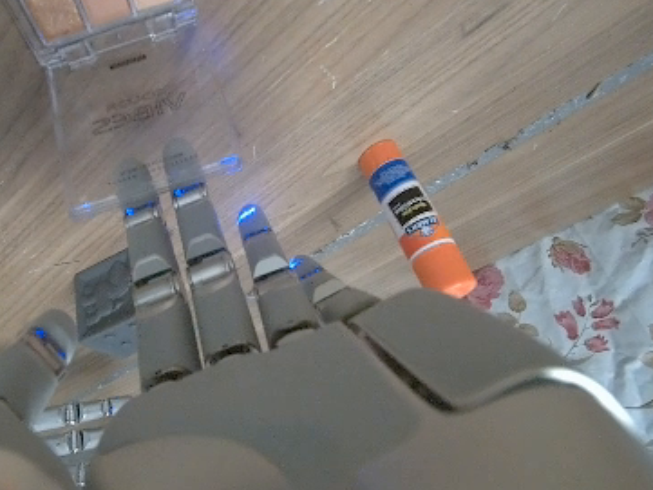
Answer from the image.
Along the viewing direction, how far away is the spot at pixel (x=33, y=277)?
(a) 1132 millimeters (b) 540 millimeters (c) 258 millimeters (d) 123 millimeters
(c) 258 millimeters
Please determine whether the spot at pixel (x=536, y=69) is closer to the camera than the spot at pixel (x=29, y=163).
(a) Yes (b) No
(b) No
How far off is the spot at pixel (x=369, y=259) from whoever took this picture?
(a) 926 millimeters (b) 458 millimeters
(b) 458 millimeters
Camera-to-spot at pixel (x=485, y=293) range?
(a) 3409 millimeters (b) 1067 millimeters (c) 1907 millimeters (d) 597 millimeters
(d) 597 millimeters
More than 600 millimeters between the camera and the spot at pixel (x=545, y=120)?
(a) Yes (b) No
(b) No
Where along the depth axis is the spot at pixel (x=556, y=259), counting from the camera?
(a) 218 millimeters (b) 578 millimeters (c) 355 millimeters
(b) 578 millimeters
